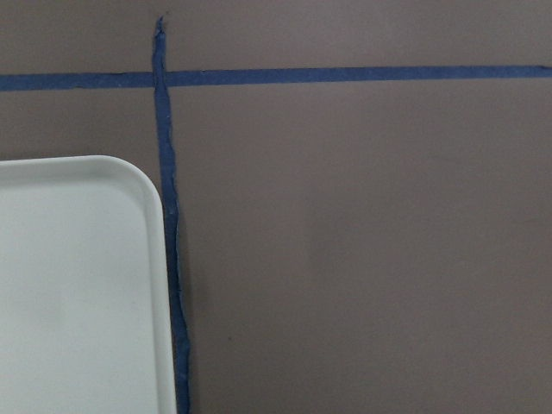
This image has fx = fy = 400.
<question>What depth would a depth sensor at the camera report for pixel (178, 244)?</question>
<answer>24.3cm</answer>
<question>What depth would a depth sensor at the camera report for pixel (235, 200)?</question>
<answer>25.5cm</answer>
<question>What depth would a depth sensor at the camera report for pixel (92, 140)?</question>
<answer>24.0cm</answer>
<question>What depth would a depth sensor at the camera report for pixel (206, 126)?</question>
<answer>25.5cm</answer>
